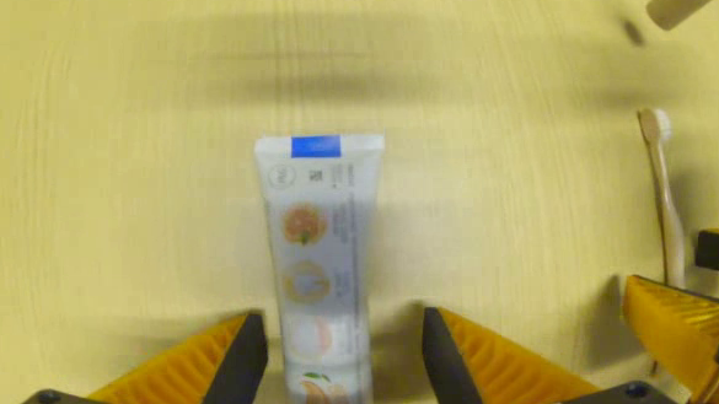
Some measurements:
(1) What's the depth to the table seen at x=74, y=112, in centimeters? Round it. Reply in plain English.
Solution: Relative to the camera, the table seen at x=74, y=112 sits at a depth of 14 cm.
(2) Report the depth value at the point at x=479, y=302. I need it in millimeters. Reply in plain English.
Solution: The point at x=479, y=302 has a depth from the camera of 160 mm.
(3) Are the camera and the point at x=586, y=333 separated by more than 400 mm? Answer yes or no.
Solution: No.
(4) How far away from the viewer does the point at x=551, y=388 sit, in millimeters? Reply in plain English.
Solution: Measured from the camera, the point at x=551, y=388 is 90 mm away.
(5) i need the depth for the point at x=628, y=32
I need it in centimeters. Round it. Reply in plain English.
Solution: Relative to the camera, the point at x=628, y=32 sits at a depth of 18 cm.
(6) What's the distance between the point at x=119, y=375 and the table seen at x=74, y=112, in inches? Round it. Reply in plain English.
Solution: The straight-line distance between the point at x=119, y=375 and the table seen at x=74, y=112 is 5 in.
